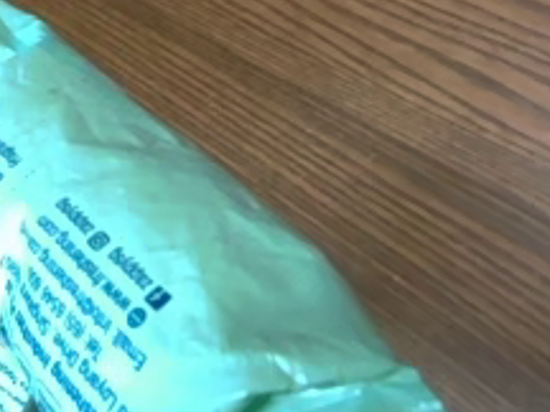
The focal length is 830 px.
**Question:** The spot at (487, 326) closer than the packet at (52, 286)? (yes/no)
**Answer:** no

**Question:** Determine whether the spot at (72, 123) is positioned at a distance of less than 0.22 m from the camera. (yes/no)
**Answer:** yes

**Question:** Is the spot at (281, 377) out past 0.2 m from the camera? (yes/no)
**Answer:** no

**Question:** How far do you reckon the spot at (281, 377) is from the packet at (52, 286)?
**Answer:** My estimate is 0.025 m.

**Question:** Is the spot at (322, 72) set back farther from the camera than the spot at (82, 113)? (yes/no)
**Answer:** yes

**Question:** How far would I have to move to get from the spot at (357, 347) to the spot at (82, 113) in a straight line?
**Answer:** Best guess: 0.041 m.

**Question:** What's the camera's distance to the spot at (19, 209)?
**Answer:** That's 0.087 m.

